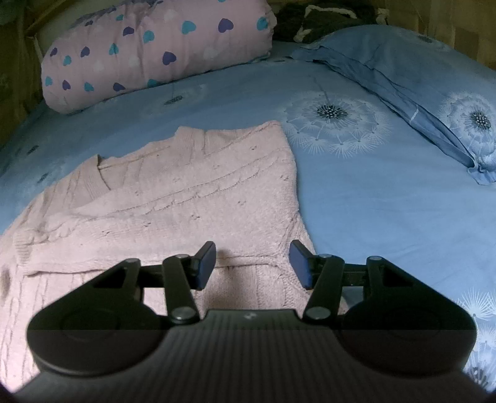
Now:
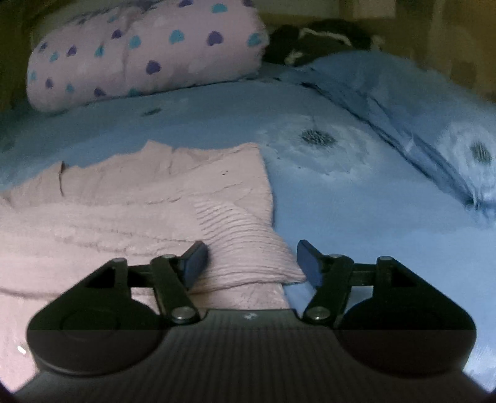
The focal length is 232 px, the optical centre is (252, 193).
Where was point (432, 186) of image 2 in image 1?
[436, 150]
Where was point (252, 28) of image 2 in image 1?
[259, 12]
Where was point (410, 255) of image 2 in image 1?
[414, 209]
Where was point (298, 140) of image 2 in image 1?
[314, 115]
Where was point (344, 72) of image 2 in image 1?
[352, 47]
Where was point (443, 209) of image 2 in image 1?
[445, 171]
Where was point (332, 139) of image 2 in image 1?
[344, 112]
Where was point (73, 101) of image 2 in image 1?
[93, 98]
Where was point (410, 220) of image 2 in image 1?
[414, 180]
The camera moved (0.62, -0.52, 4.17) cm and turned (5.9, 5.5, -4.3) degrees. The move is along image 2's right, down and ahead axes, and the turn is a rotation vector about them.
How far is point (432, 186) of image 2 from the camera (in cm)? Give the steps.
Match in image 1: (436, 150)
Lens distortion: too large to triangulate
Depth by eye ≈ 22.3 cm
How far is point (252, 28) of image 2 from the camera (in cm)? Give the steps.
Match in image 1: (259, 12)
Lens distortion: too large to triangulate
Depth by eye ≈ 50.2 cm
